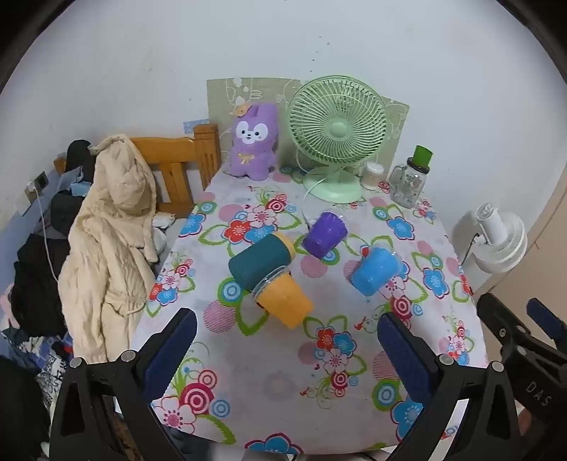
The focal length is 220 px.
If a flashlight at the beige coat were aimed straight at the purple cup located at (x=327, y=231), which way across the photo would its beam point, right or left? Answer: right
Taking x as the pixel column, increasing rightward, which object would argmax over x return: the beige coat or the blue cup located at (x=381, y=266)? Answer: the blue cup
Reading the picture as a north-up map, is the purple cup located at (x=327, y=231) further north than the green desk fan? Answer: no
